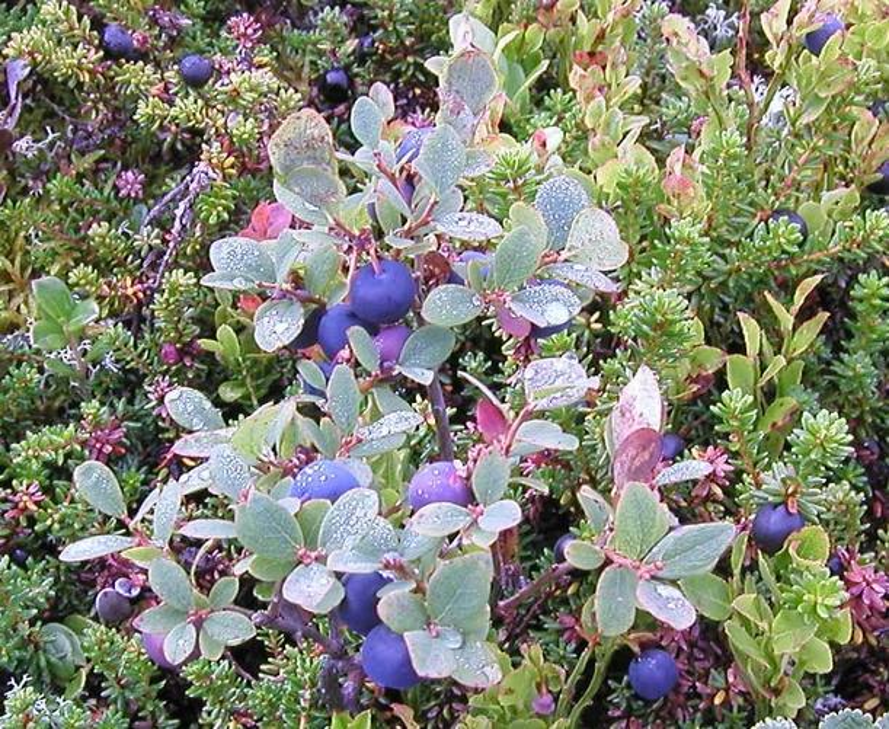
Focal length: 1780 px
**Question:** I'd like to know the width of the pink-tinged leaf at (636, 408). Use a full sentence.
**Answer:** The true width of the pink-tinged leaf at (636, 408) is 0.7 centimetres.

**Question:** Please determine how far apart the blueberry at (323, 480) and the reddish leaf at (636, 457) are. Use a full sentence.
**Answer:** Taking depth into account, the blueberry at (323, 480) and the reddish leaf at (636, 457) are 4.2 centimetres apart.

